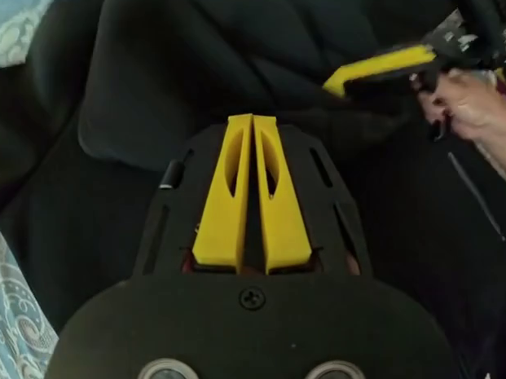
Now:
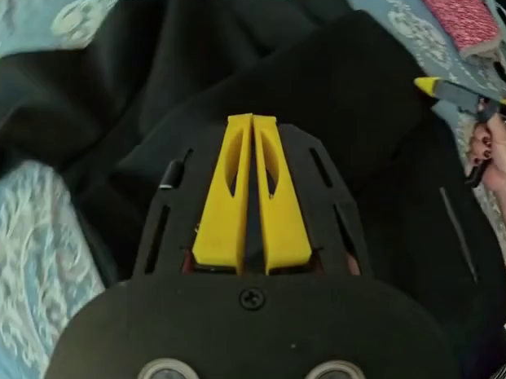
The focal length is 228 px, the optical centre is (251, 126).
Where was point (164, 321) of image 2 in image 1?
on the gripper
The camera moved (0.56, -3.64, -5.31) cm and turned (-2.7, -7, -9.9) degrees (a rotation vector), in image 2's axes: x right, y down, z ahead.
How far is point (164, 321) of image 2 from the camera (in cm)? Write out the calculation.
Match in image 1: it moves with the camera, so can't triangulate
Depth ≈ 4.0 cm
